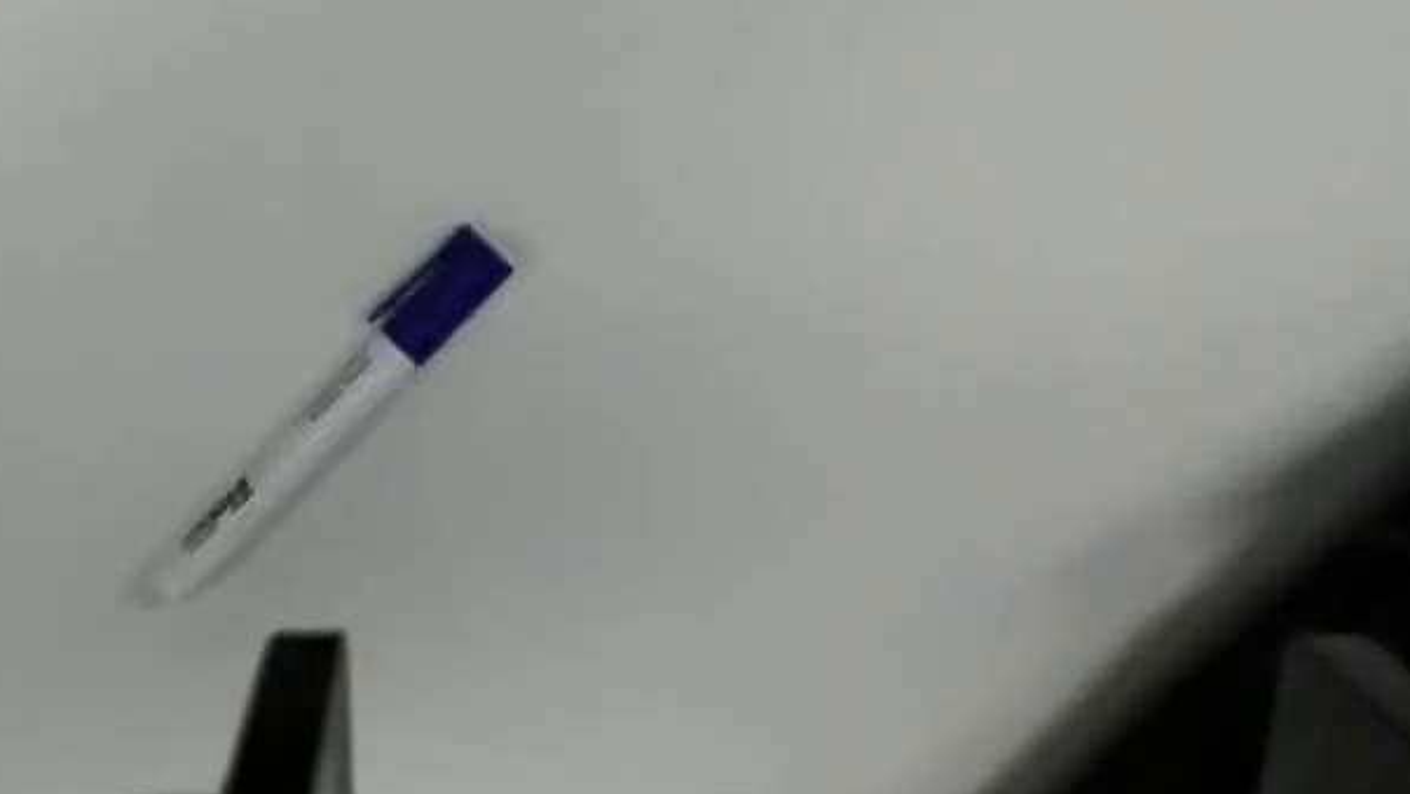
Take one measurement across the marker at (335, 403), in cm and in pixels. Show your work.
Physical size ≈ 13.8 cm
Endpoints: (152, 596), (488, 243)
Apparent size = sqrt((488 - 152)^2 + (596 - 243)^2) = 487 px
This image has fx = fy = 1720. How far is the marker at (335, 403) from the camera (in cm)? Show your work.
Depth = focal length * physical size / apparent size = 1720 * 13.8 / 487 = 48.7 cm
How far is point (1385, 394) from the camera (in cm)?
56.0
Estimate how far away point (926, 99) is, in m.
0.492
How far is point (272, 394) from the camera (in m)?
0.477
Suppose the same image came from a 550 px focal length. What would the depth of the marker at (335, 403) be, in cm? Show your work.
Depth = focal length * physical size / apparent size = 550 * 13.8 / 487 = 15.6 cm
